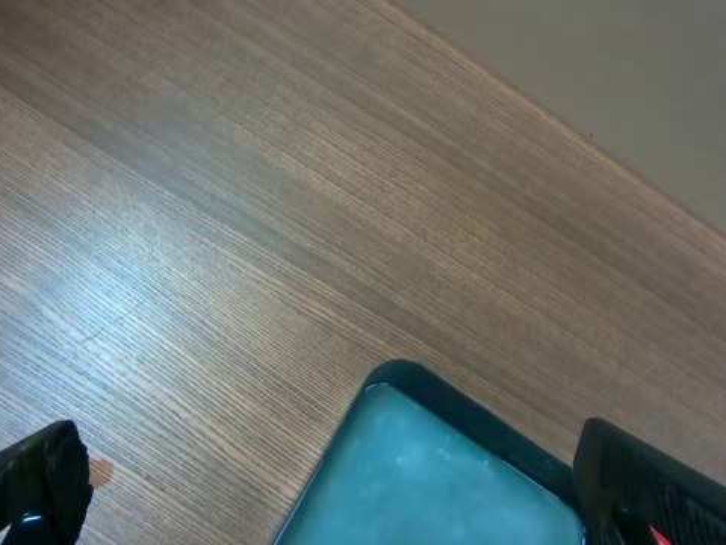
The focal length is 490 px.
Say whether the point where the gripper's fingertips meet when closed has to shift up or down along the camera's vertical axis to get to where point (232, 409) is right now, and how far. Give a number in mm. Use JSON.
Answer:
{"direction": "down", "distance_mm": 47}

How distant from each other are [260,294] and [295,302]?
0.076 ft

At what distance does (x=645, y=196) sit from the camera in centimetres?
44.1

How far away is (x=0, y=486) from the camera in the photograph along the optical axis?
68mm

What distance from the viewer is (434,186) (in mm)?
384

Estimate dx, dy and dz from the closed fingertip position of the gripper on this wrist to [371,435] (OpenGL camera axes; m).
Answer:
(0.012, -0.066, -0.206)

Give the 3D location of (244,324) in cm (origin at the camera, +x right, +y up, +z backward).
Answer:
(-7.5, -3.3, -30.6)

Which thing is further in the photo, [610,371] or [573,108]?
[573,108]

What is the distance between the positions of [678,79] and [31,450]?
0.45m

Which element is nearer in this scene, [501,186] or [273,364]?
[273,364]

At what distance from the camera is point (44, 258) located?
285 millimetres

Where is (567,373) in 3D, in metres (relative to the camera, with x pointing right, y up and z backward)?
(0.146, -0.072, -0.359)

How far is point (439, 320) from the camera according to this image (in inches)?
13.60

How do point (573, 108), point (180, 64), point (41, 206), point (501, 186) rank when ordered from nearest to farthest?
point (41, 206) < point (180, 64) < point (501, 186) < point (573, 108)

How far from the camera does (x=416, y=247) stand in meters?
0.36

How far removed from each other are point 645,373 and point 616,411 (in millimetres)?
42

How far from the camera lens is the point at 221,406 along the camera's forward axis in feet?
0.94

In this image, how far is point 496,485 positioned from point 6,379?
29.6 cm

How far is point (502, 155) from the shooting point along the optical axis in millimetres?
413

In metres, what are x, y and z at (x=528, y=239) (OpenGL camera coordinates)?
(0.128, 0.025, -0.390)

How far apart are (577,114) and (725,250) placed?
0.17m

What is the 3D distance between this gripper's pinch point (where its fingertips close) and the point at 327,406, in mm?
215

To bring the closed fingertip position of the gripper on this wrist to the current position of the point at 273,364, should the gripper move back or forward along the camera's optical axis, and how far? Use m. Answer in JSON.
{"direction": "forward", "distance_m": 0.208}

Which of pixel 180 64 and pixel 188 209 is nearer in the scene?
pixel 188 209

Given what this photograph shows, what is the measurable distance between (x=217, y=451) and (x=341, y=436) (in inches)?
2.88

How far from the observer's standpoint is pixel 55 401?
26.2 cm

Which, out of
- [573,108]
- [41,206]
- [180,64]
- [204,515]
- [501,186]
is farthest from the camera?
[573,108]
